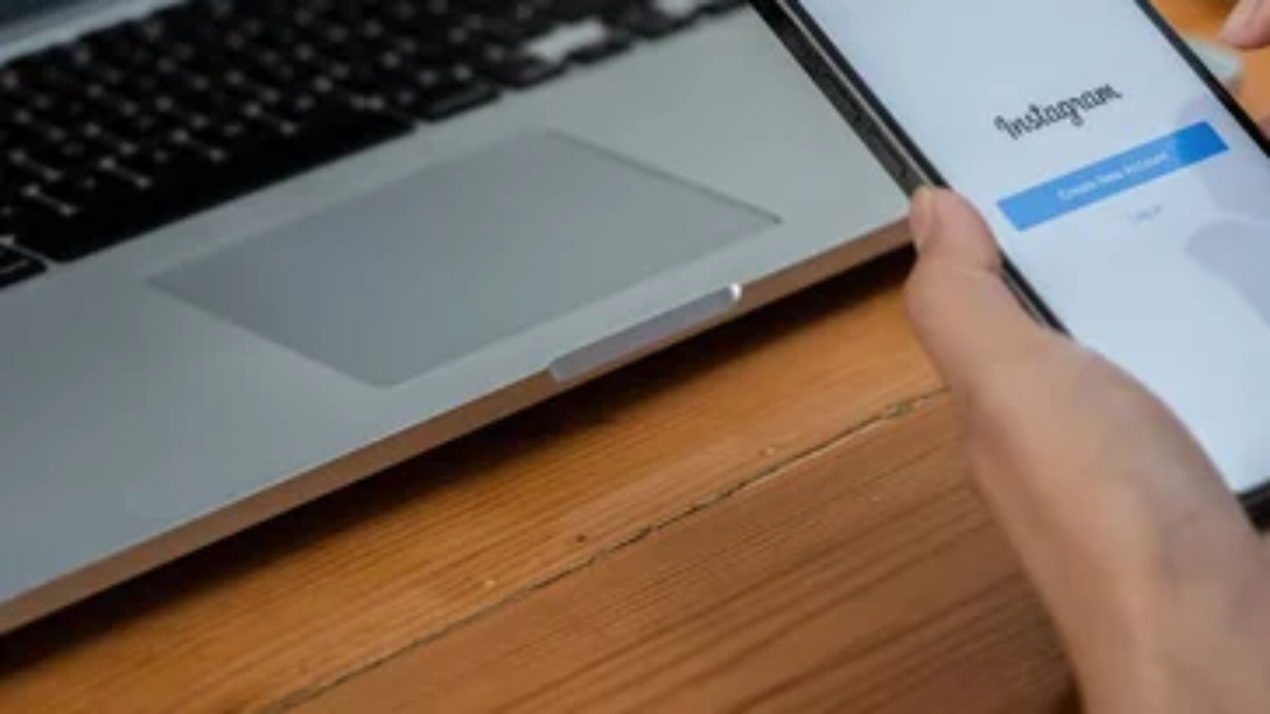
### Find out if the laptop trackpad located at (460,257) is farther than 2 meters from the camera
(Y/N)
N

